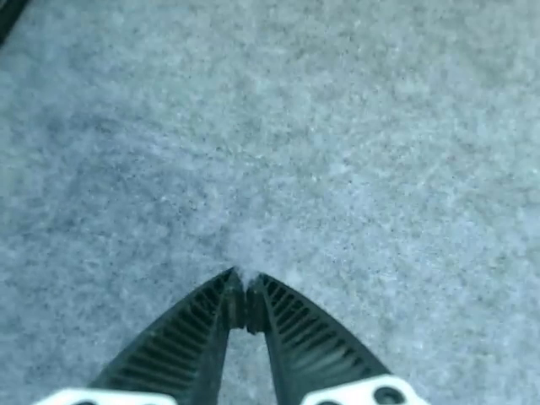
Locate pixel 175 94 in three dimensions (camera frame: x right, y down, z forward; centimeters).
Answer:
(-4.2, -4.4, 15.4)

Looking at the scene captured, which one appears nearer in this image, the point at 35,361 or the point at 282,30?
the point at 35,361

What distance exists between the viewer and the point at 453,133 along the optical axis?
156 millimetres

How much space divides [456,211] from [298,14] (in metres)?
0.10

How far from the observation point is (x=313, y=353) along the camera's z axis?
0.09 meters

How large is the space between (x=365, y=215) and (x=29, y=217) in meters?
0.13

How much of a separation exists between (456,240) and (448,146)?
0.124ft

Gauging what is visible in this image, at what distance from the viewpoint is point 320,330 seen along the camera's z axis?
0.10 meters

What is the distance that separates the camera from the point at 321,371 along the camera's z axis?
83mm

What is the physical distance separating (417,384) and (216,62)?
14.7 centimetres

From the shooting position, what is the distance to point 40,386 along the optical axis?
0.14m

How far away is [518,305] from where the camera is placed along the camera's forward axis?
14.8cm

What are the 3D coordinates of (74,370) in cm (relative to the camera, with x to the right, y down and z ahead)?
(-7.4, 6.1, 13.8)

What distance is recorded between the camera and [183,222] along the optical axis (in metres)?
0.15

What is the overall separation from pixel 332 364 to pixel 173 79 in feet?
0.41

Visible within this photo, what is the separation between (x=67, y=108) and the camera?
0.500 feet

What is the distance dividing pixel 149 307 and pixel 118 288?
1.4 centimetres

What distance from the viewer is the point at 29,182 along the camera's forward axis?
0.15 m

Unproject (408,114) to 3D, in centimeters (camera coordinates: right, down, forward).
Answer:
(5.3, -3.6, 15.6)
